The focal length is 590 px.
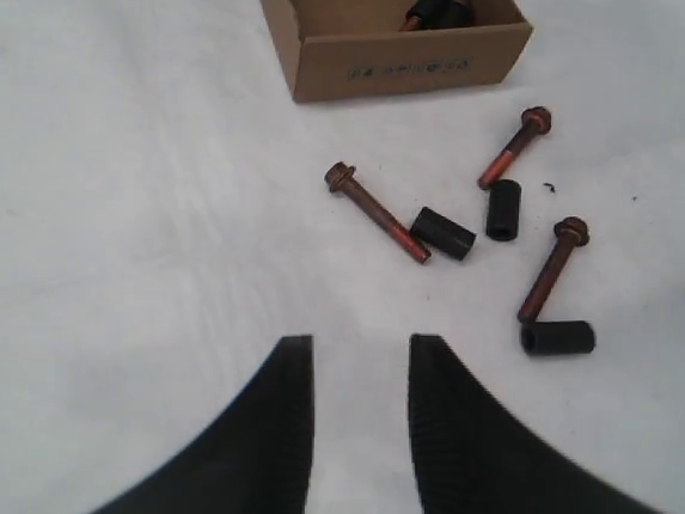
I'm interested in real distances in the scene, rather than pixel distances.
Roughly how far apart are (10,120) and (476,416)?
1.055ft

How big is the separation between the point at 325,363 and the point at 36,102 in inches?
8.46

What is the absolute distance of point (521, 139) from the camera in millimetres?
364

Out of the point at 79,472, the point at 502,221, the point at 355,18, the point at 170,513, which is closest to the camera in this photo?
the point at 170,513

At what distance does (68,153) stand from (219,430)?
0.279m

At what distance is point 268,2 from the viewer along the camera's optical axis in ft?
1.218

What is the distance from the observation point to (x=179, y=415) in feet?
0.879

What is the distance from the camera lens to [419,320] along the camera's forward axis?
307 millimetres

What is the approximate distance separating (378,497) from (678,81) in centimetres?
37.4

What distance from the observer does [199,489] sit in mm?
69

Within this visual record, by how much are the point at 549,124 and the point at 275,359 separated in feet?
1.051

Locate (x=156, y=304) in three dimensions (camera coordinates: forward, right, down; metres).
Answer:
(0.288, -0.089, 0.022)

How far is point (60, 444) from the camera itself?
256mm

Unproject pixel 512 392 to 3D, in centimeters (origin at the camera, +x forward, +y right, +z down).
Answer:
(29.7, 8.4, 6.7)

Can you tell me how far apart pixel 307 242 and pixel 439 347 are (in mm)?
212

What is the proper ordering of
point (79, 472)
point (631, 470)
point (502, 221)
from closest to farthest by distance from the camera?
point (79, 472) < point (631, 470) < point (502, 221)

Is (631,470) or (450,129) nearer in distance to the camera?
(631,470)

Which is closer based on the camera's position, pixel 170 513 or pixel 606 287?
pixel 170 513

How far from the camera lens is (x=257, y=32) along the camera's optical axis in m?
0.380

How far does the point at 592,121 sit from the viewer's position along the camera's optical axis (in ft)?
1.306

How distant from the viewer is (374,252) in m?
0.321

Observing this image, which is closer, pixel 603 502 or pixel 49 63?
pixel 603 502

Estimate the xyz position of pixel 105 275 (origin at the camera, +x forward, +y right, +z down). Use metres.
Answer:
(0.291, -0.114, 0.009)
